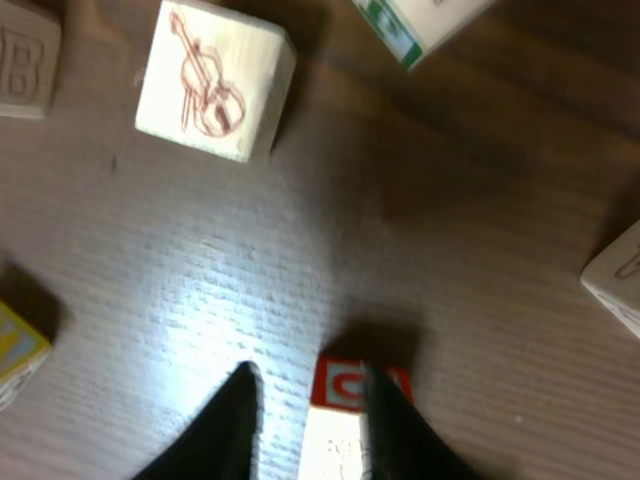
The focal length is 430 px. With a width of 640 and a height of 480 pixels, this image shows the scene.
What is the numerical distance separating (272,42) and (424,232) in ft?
0.23

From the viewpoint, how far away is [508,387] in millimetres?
143

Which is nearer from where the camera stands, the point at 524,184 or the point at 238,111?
the point at 238,111

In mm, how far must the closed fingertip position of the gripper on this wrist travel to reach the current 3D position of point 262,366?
54

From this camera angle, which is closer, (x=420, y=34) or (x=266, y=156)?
(x=420, y=34)

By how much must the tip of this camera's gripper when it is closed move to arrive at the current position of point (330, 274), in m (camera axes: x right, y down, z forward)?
(0.007, -0.024, 0.043)

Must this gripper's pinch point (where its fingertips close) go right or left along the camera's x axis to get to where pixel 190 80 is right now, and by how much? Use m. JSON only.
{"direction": "left", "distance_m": 0.026}

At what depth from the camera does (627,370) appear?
139 mm

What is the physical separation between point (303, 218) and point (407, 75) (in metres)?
0.05

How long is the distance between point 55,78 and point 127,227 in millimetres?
51

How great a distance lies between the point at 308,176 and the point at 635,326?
0.10 m

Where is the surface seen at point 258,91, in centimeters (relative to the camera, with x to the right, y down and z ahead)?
(-1.4, -3.4, 9.8)

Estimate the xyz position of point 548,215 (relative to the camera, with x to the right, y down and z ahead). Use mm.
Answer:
(68, -7, 131)

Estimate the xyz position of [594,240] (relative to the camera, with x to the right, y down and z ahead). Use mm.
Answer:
(82, 0, 132)

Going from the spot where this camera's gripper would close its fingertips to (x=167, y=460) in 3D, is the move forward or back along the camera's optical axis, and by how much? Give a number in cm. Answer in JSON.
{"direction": "back", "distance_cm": 3.9}

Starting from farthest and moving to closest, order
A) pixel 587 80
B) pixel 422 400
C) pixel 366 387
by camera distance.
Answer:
1. pixel 422 400
2. pixel 587 80
3. pixel 366 387

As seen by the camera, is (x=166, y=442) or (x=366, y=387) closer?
(x=366, y=387)

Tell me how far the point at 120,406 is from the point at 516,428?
0.449 feet

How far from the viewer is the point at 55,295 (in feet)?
0.47

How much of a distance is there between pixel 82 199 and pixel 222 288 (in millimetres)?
54

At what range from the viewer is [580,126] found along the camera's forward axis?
126 mm

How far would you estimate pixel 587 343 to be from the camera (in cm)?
13.8

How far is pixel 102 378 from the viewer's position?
0.492ft

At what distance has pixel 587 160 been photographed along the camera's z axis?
12.7 centimetres

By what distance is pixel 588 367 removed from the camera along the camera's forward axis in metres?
0.14

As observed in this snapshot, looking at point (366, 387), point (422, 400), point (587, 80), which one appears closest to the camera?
point (366, 387)

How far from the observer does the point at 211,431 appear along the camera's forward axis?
0.207 ft
